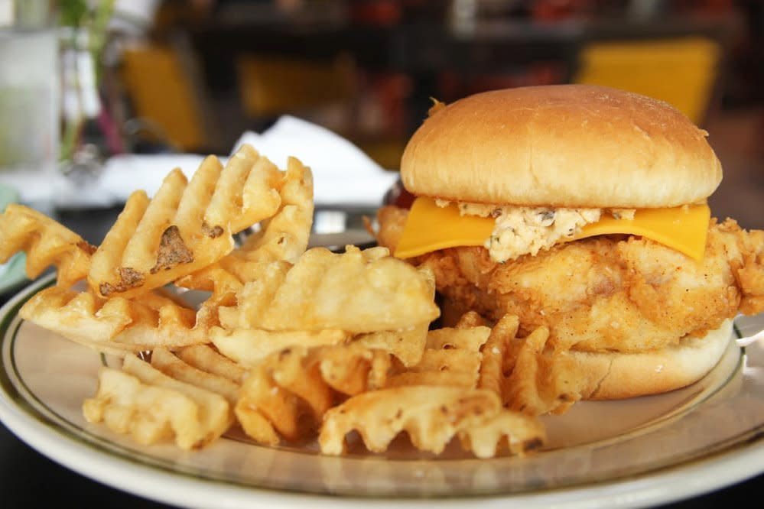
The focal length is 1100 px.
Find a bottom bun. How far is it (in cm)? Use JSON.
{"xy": [653, 367], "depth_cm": 36.6}
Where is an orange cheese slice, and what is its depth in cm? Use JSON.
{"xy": [478, 228], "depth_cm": 38.5}
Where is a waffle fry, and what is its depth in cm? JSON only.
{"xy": [430, 421], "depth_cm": 29.8}
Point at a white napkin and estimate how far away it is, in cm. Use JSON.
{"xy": [325, 161], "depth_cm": 60.0}
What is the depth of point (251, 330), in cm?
32.4
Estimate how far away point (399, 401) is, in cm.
30.2
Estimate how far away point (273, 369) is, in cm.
30.1
